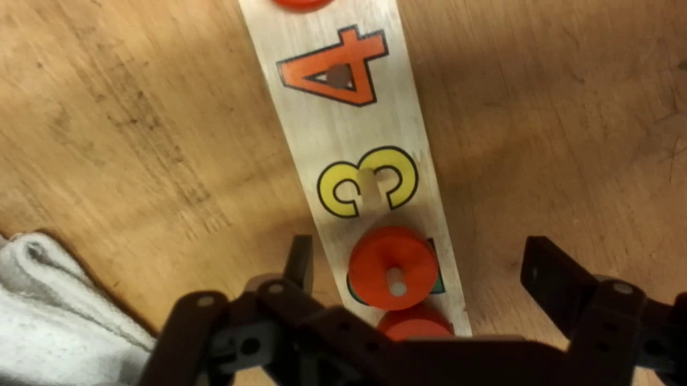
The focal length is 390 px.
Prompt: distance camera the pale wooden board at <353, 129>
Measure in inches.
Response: 6.4 inches

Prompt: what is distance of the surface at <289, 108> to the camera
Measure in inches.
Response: 6.3 inches

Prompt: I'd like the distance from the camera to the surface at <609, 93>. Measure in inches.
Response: 6.3 inches

